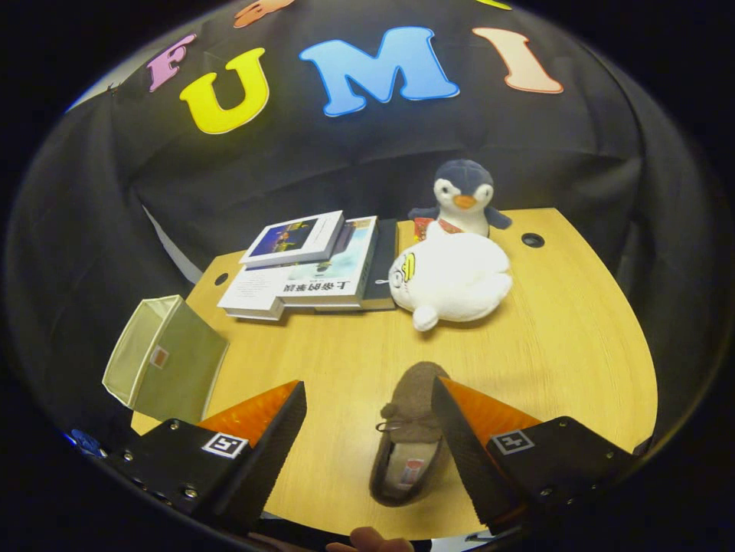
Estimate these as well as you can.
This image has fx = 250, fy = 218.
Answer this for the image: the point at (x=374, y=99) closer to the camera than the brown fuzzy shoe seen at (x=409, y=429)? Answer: no
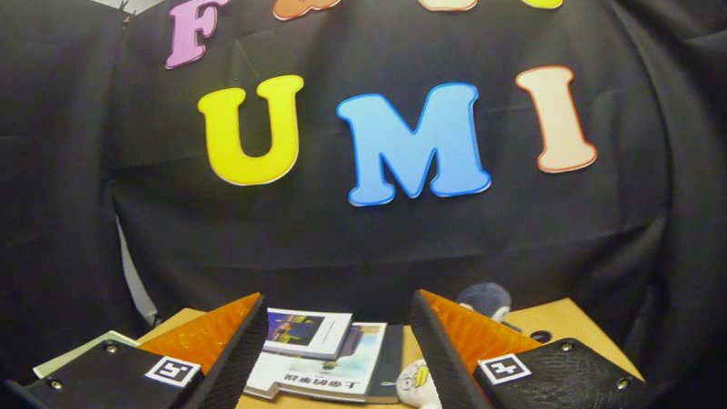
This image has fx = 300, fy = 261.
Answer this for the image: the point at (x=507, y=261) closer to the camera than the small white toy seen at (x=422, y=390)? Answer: no
